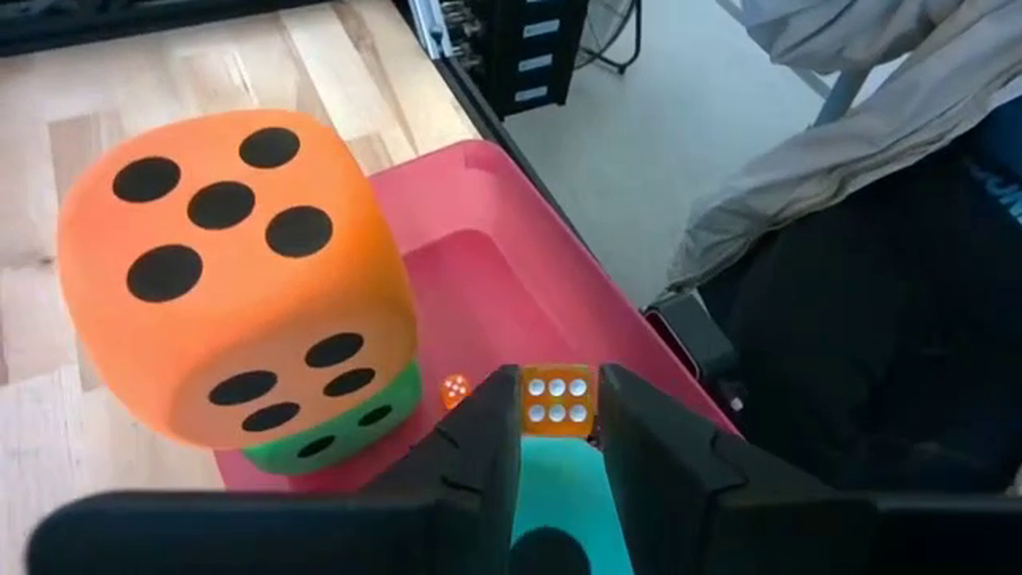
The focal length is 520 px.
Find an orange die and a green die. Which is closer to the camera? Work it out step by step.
Orange die: pixel (235, 278), depth ≈ 12.5 cm
Green die: pixel (310, 449), depth ≈ 22.2 cm
Depths: 12.5 < 22.2
Closer to the camera: orange die
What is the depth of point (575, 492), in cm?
10.7
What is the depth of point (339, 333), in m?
0.142
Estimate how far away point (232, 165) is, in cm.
14.3
